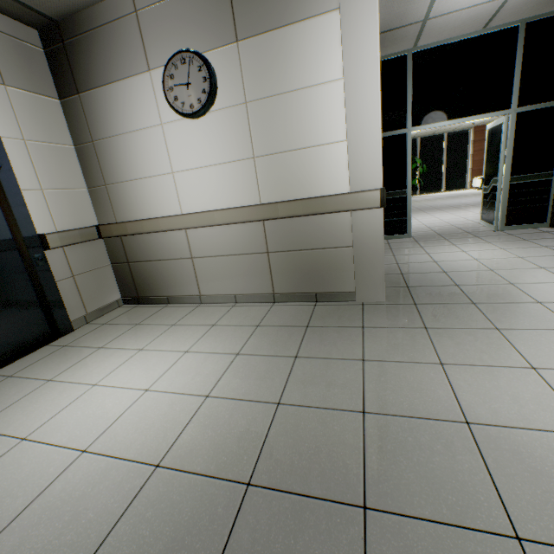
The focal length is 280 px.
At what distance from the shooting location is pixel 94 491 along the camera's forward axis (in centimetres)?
132

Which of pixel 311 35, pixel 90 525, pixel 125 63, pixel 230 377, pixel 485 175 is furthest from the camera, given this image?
pixel 485 175

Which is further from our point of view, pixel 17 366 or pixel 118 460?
pixel 17 366

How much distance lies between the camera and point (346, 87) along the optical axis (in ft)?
7.95

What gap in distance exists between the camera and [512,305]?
2.49 m

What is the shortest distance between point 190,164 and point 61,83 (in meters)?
1.82

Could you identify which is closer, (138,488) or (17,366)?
(138,488)

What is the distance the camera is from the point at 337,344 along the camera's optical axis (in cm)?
225

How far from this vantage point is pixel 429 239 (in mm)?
5352

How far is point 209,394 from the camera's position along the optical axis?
188 centimetres

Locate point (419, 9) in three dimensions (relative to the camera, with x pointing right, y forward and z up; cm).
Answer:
(189, 367, 354)

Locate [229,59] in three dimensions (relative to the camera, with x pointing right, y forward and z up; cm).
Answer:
(-45, 263, 207)

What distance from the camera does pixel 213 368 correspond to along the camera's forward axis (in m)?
2.16

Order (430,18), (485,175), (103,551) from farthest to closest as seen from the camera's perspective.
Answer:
(485,175) > (430,18) > (103,551)

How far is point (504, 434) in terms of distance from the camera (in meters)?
1.32

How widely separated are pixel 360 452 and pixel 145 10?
4.06m

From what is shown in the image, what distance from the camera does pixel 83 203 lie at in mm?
3492

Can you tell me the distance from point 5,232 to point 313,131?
3243 millimetres

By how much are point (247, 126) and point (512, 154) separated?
4.94m

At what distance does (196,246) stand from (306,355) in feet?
6.49

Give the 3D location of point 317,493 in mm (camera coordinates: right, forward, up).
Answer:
(170, 1173, -918)

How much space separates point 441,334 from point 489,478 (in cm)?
119

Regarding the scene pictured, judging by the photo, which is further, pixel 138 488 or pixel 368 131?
pixel 368 131
